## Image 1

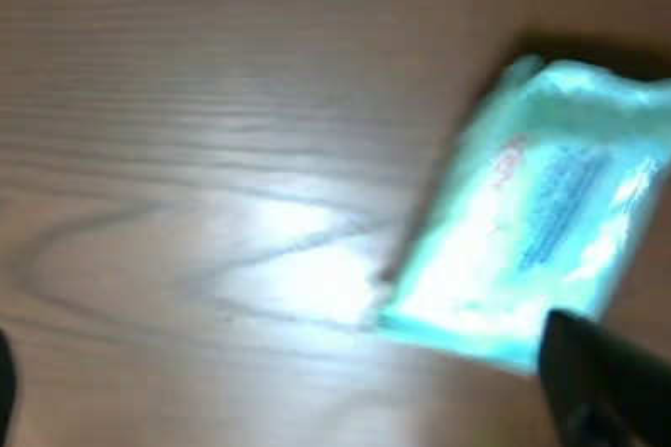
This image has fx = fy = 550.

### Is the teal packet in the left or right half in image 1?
right

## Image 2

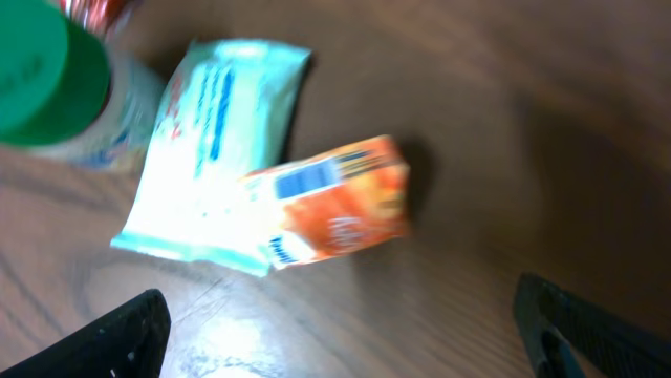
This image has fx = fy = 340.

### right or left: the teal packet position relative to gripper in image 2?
left

